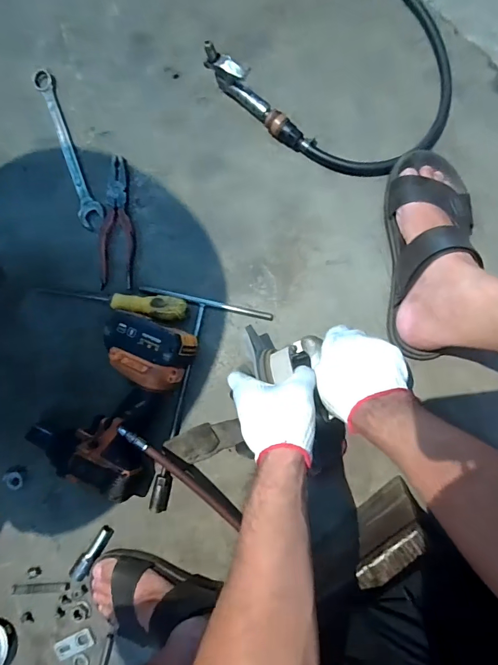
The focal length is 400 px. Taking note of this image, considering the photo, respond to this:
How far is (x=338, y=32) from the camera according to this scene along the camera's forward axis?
0.57 metres

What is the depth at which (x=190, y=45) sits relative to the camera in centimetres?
59.2

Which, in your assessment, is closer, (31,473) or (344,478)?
(344,478)

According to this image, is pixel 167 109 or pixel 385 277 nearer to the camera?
pixel 385 277

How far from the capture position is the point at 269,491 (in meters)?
0.34

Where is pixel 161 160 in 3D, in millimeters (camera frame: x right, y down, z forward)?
(-131, -256, 597)

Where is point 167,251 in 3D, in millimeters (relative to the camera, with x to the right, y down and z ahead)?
(-119, -119, 588)

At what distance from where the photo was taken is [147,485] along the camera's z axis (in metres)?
0.57

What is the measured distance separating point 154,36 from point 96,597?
0.81 meters

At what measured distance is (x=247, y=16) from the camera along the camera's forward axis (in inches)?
23.25

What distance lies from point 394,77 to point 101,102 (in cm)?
43.2

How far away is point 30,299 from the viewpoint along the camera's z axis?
24.49 inches

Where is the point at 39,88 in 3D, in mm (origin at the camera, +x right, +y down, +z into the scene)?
(-327, -381, 625)

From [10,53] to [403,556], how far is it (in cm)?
89.1

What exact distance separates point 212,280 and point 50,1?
0.53 m

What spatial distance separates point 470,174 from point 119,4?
0.58m

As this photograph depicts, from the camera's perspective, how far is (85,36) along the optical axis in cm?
62.6

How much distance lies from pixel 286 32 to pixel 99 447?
2.115ft

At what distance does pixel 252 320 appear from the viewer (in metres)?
0.56

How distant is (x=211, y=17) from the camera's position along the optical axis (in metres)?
0.59

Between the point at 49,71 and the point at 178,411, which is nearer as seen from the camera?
the point at 178,411
